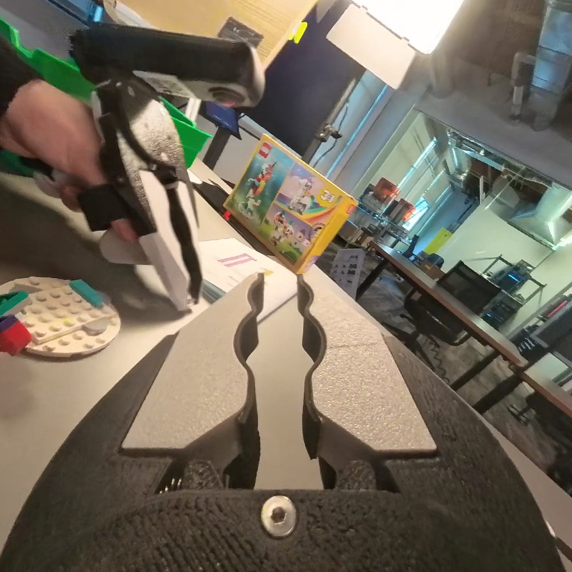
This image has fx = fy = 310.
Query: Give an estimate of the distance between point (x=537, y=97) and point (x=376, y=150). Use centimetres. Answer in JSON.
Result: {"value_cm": 206.1}
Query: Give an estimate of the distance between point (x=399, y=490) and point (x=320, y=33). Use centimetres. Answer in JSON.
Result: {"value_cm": 228.0}
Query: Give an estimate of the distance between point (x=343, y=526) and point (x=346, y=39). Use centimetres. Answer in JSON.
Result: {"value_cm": 81.3}
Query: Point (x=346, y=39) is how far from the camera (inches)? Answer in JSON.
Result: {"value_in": 25.7}
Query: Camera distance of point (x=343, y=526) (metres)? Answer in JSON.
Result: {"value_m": 0.046}
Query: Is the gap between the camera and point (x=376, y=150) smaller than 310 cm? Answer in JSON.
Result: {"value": false}
